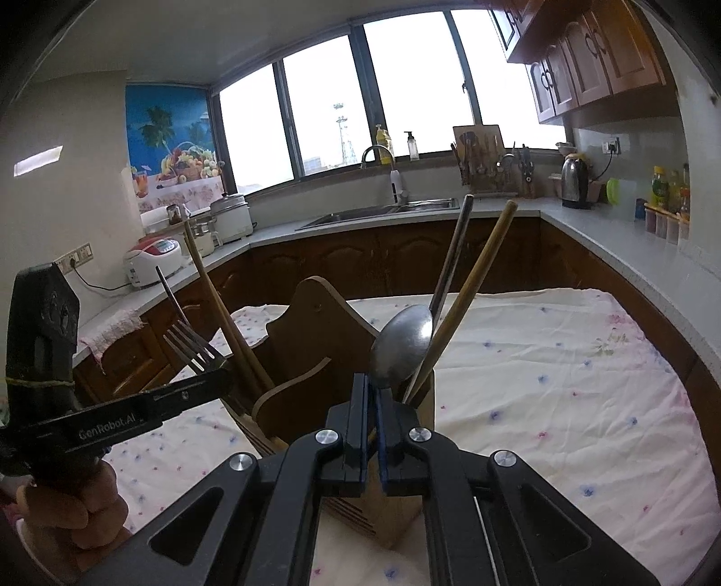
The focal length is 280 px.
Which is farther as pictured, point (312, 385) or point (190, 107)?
point (190, 107)

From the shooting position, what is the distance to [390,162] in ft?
4.789

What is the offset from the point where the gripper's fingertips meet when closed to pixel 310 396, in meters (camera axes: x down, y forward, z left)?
(0.018, 0.035, 0.035)

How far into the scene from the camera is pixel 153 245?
101.9 centimetres

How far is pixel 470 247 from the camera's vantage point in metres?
1.099

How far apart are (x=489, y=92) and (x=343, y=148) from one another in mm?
1081

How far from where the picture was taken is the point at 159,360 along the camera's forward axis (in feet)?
2.806

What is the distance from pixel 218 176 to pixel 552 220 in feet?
7.534

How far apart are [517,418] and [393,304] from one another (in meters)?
0.298

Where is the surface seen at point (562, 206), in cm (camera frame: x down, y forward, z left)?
(-46.2, 95.4, -88.1)

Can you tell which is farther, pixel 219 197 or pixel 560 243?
pixel 219 197

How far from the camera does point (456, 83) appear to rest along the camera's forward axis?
1.278 meters

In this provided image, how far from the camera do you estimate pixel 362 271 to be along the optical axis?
50.24 inches

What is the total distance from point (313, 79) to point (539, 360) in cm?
216.7

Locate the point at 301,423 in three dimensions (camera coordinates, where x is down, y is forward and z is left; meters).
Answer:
(0.071, 0.159, 0.040)

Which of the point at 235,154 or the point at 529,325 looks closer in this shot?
the point at 529,325

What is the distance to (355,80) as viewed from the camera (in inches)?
55.80

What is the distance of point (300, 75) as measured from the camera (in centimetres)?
146.7

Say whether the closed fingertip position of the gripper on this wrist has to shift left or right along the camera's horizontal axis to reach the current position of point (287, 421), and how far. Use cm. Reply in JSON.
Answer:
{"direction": "left", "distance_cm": 4.8}

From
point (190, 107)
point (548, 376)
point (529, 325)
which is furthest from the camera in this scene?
point (190, 107)

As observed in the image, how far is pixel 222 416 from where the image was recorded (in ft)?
1.040

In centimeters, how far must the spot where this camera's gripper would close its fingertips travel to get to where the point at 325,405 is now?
5.6

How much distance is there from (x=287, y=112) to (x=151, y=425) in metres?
2.190

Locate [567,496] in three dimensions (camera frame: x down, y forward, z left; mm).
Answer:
(155, 144, -167)

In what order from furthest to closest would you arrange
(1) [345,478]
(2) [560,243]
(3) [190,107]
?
(3) [190,107]
(2) [560,243]
(1) [345,478]

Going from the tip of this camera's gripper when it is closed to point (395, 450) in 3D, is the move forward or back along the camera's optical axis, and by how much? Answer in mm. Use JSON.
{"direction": "back", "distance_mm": 54}

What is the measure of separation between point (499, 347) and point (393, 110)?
176.8 centimetres
